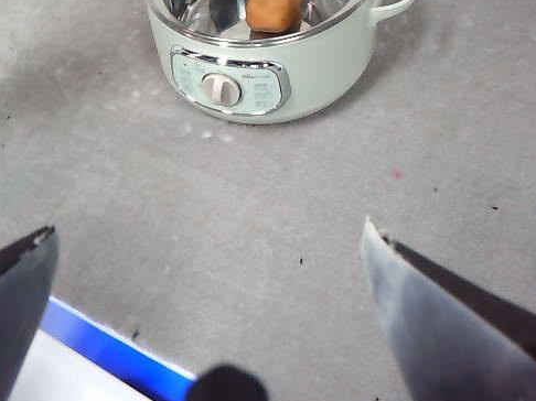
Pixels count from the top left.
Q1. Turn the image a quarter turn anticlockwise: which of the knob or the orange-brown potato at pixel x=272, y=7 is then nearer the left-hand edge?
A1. The orange-brown potato.

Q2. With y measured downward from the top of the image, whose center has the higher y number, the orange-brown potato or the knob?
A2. The knob.

